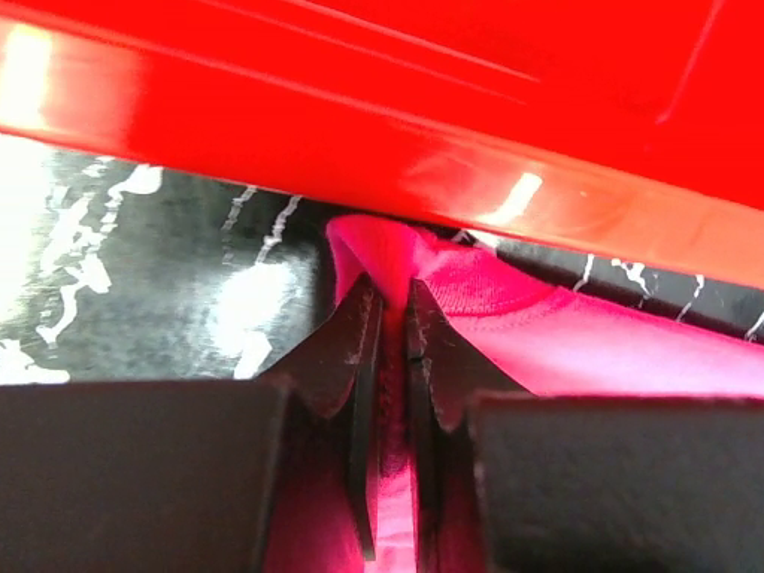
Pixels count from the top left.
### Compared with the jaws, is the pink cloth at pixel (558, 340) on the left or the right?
right

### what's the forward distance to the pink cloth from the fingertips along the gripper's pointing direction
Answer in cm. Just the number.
1.3

